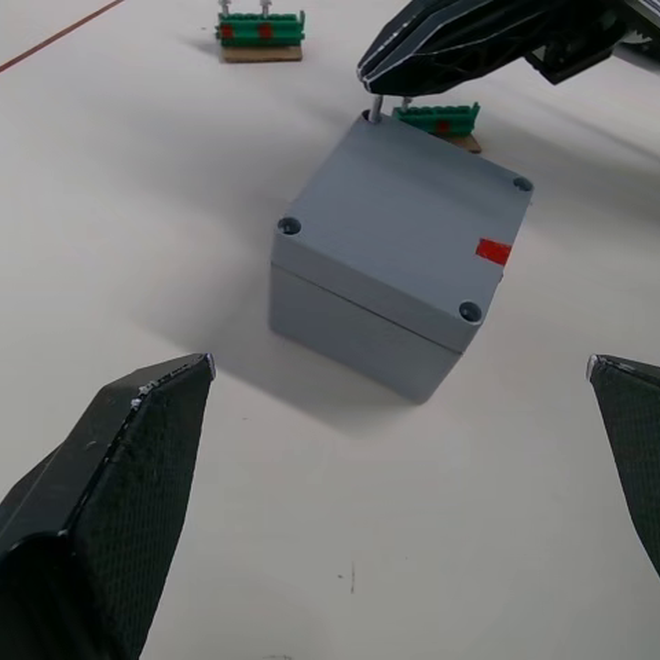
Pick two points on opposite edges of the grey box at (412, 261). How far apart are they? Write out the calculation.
Real size ≈ 6.9 cm
Edges: (294, 203), (491, 300)
Size in pixels = √((491 − 294)² + (300 − 203)²) = 220 px
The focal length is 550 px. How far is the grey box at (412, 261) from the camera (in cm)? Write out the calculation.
Distance from the camera = focal length × real size / size in pixels = 550 × 6.9 / 220 = 17.2 cm
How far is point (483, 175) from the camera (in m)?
0.198
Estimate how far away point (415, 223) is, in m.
0.180
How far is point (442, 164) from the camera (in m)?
0.196
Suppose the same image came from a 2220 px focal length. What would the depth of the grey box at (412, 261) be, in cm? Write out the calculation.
Distance from the camera = focal length × real size / size in pixels = 2220 × 6.9 / 220 = 69.6 cm
